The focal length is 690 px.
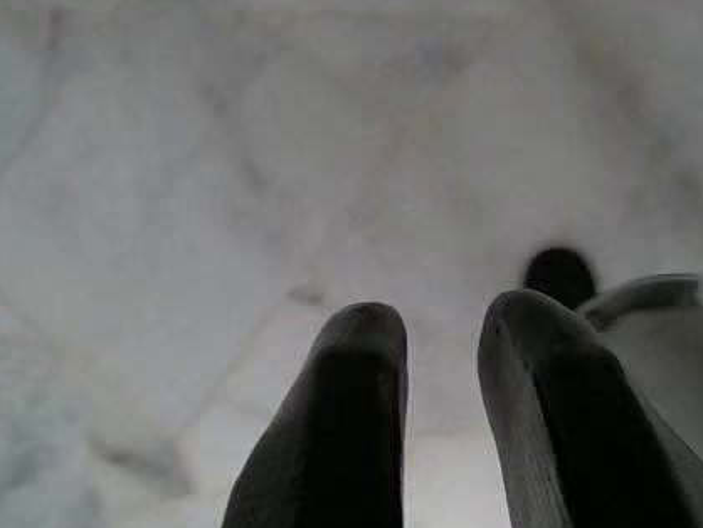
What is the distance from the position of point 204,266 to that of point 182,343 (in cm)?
7.9

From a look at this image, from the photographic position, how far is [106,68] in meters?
0.686

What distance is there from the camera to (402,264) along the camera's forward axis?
0.633 m

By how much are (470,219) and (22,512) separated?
0.548m

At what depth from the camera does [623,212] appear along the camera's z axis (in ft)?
1.947

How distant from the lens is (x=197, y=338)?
0.676 m

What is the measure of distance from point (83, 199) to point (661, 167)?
549 mm

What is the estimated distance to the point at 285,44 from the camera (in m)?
0.652

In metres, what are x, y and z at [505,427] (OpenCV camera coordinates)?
(0.020, 0.021, 0.087)

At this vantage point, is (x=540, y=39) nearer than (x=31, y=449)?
Yes

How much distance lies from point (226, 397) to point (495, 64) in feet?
1.322

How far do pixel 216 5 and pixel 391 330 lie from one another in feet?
2.087

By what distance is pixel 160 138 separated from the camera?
67.7cm

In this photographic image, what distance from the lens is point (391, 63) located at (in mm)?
634

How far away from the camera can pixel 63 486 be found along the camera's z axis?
2.334ft

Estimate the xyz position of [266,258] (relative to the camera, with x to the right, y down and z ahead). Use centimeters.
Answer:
(-8.0, -0.5, 66.0)

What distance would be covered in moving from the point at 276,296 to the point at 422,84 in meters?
0.240

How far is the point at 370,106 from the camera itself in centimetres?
63.7

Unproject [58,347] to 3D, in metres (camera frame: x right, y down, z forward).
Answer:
(-0.295, 0.084, 0.707)

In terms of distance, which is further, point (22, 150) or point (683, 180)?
point (22, 150)
